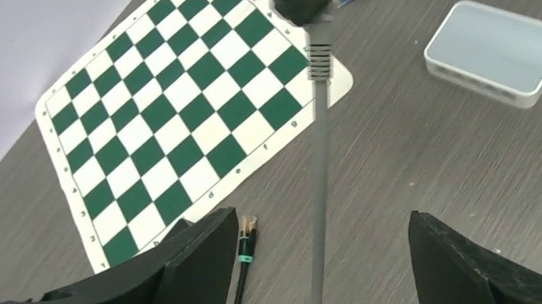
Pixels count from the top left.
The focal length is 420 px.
### How should I move, left or right, to get my gripper in line with the green-and-white checkerboard sheet at (174, 109)?
Left

### Distance from the jaw tips to the green-and-white checkerboard sheet at (174, 109) along the approach axis?
27.9 cm

